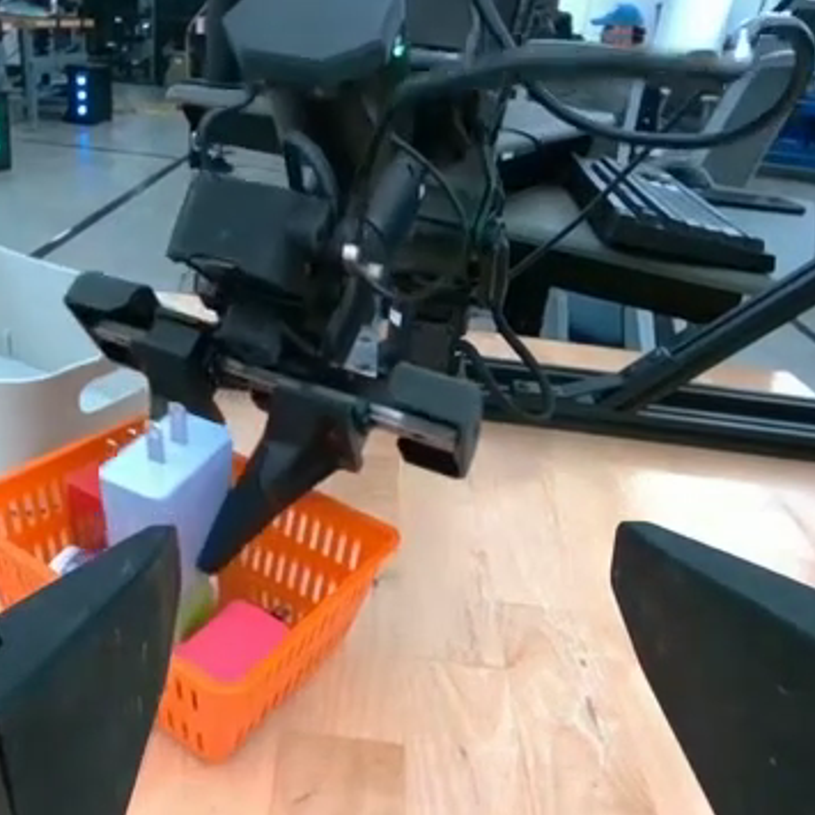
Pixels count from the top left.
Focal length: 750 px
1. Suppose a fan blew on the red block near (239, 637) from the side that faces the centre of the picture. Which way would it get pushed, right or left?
left
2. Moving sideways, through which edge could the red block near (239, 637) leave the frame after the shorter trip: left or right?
left
